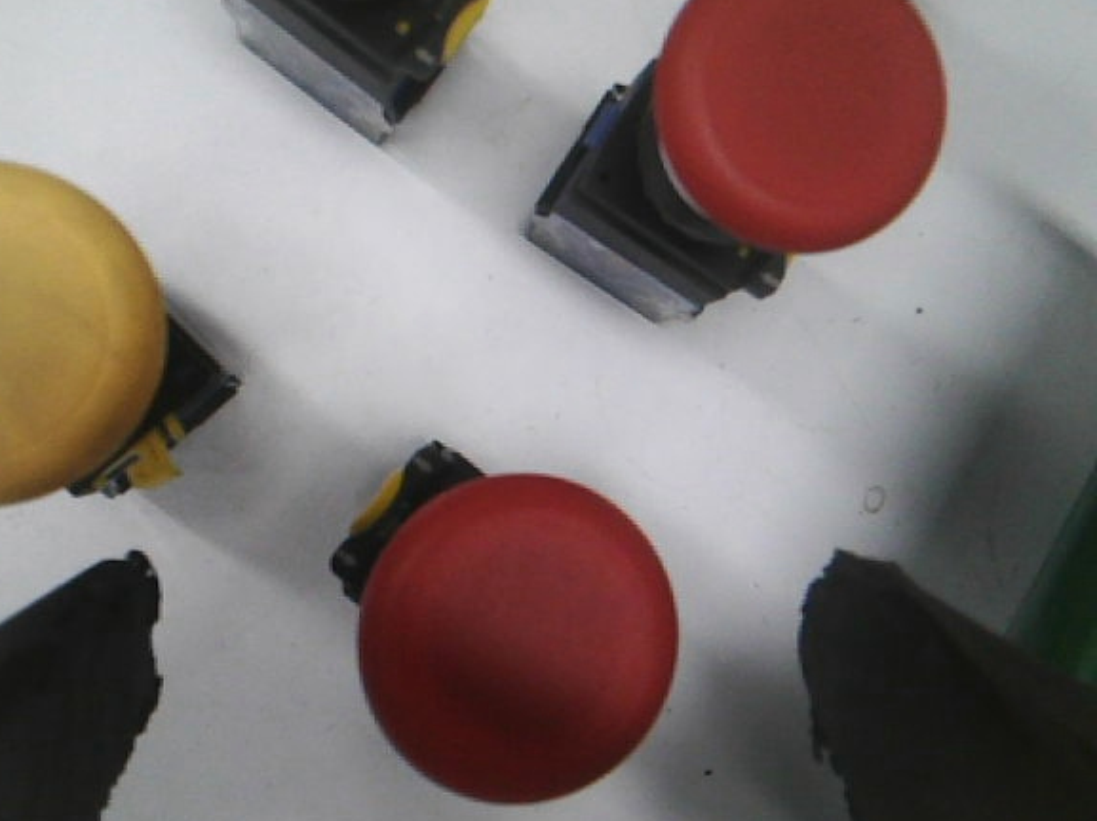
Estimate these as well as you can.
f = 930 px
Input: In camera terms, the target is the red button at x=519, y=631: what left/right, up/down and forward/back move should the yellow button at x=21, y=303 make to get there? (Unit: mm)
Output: right by 54 / down by 37 / forward by 7
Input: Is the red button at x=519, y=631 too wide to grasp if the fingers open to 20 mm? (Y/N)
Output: Y
